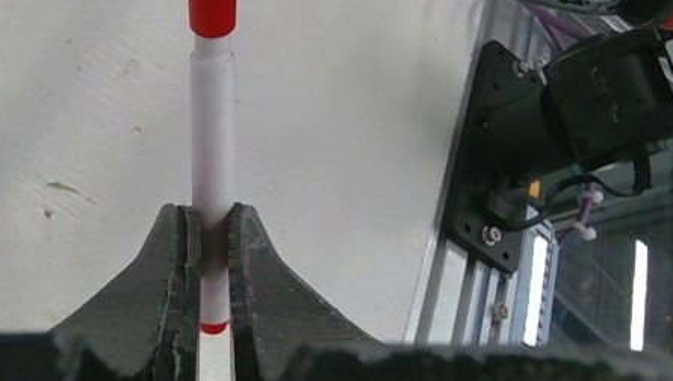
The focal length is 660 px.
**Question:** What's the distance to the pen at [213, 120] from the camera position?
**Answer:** 4.9 inches.

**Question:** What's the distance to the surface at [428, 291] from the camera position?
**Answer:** 18.3 inches.

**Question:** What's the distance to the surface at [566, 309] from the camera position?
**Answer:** 21.6 inches.

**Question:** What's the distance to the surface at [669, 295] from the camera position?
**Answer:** 25.2 inches.

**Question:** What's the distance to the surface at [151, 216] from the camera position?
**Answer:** 13.8 inches.

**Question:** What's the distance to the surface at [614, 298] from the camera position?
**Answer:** 23.3 inches.

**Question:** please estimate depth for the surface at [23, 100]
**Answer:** 12.7 inches.

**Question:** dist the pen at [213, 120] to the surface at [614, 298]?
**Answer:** 21.2 inches.

